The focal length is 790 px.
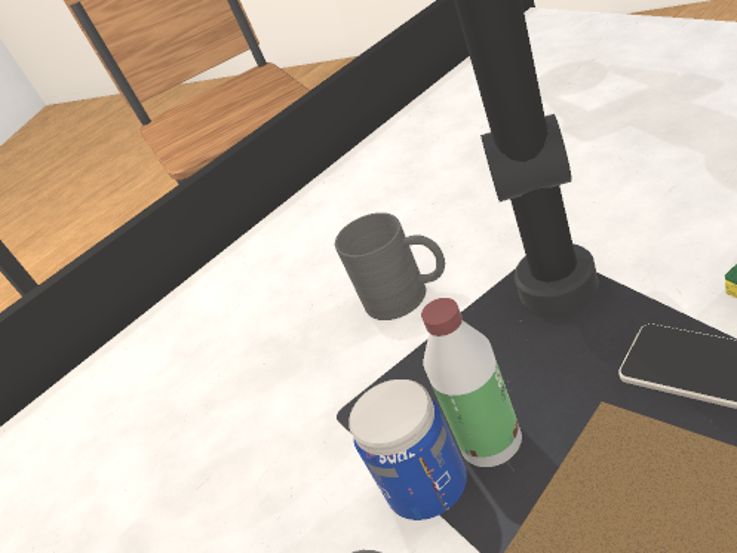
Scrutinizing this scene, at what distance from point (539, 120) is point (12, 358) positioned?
0.679 m

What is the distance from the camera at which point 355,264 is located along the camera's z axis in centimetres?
84.7

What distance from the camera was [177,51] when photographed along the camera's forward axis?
2.335m

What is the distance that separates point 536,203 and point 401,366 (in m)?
0.226

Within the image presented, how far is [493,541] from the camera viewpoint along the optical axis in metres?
0.632

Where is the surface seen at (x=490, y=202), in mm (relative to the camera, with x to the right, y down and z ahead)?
(156, -95, 998)

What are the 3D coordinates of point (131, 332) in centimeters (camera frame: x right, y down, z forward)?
(-30.0, 7.3, 104.9)

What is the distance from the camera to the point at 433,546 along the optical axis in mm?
651

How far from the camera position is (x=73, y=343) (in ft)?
3.350

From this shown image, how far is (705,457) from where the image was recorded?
55.2cm

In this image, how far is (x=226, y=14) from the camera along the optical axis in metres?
2.343

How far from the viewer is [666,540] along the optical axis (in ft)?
1.694

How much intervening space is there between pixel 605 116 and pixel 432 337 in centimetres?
58.4
